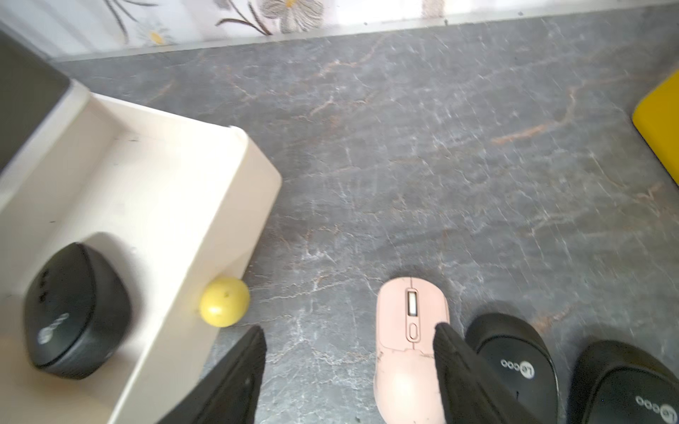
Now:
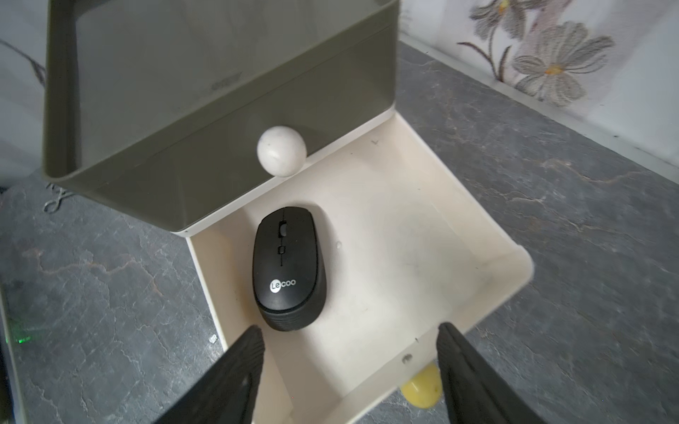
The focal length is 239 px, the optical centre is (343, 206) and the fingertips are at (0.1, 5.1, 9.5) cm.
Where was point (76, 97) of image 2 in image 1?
out of view
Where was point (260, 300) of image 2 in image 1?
[36, 362]
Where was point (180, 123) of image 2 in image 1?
out of view
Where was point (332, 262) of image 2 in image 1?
[131, 270]
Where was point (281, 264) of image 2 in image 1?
[46, 309]
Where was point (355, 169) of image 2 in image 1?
[125, 176]
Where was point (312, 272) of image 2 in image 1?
[87, 292]
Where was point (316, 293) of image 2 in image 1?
[99, 307]
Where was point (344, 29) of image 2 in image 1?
out of view
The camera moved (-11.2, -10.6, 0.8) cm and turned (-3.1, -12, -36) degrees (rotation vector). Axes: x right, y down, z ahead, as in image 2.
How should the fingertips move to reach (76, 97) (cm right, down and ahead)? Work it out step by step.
Same point in image 1: out of view, so can't triangulate
Estimated depth ≈ 14.1 cm
Right of the camera ≈ -15.9 cm
Down from the camera ≈ -6.0 cm
From the fingertips = (right, down, depth) − fingertips = (-15.9, -6.0, 14.1) − (0.1, 5.1, 9.5) = (-16.0, -11.1, 4.6) cm
Is that point where the fingertips would close? no
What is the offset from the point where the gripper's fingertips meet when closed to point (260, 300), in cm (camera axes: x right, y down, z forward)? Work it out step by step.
Same point in image 1: (36, 362)
Lens distortion: small
Without the rotation = (36, 362) rotated by (3.1, 12, 36) degrees = (123, 166)
Shift in x = 123 − 260 = -137 px
Pixels from centre = 123 − 343 = -220 px
Depth = (focal length × move right − pixels from centre × move ahead) / shift = (239 × (-11.2) − (-220) × 0.8) / (-137) = (-2676.8 − (-176)) / (-137) = -2500.8 / (-137) = 18.3 cm
Right of the camera ≈ -6.3 cm
Down from the camera ≈ 6.7 cm
From the fingertips = (right, down, depth) − fingertips = (-6.3, 6.7, 18.3) − (0.1, 5.1, 9.5) = (-6.4, 1.6, 8.8) cm
Is that point where the fingertips would close? no
